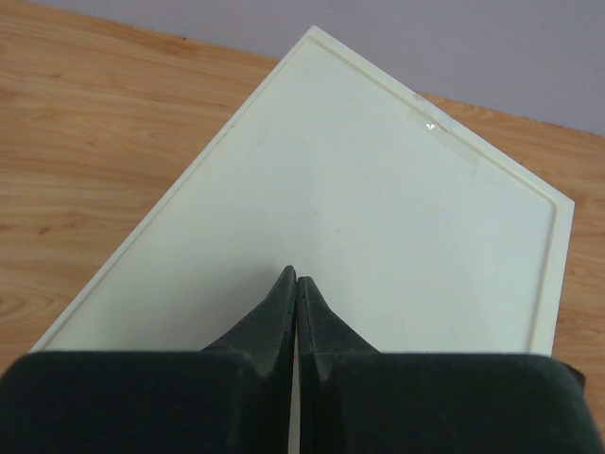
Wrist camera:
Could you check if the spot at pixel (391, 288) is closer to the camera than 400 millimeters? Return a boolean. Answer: true
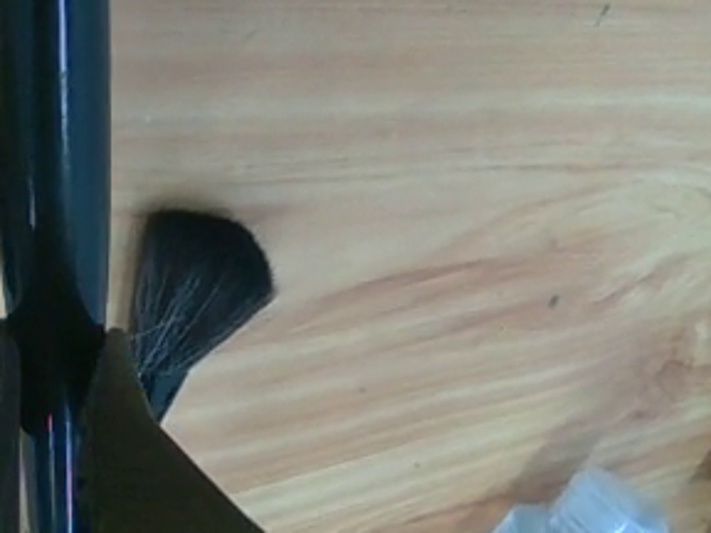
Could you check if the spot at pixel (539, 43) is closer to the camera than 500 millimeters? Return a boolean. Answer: true
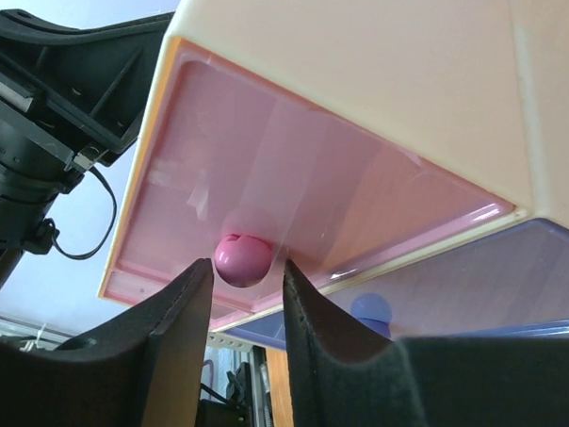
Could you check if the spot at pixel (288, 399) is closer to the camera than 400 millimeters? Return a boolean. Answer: false
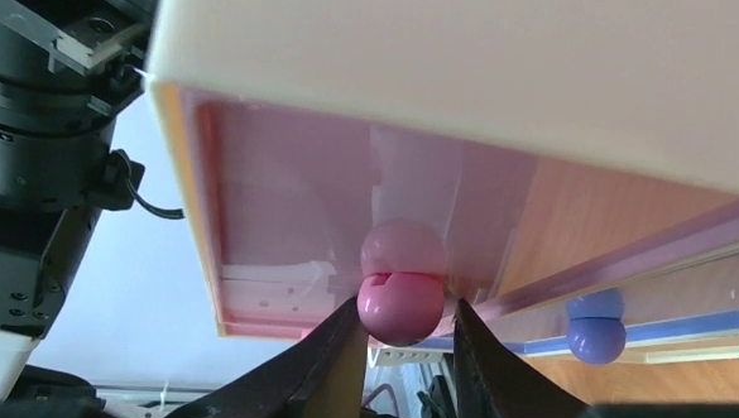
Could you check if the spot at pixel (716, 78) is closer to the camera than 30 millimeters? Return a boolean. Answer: false
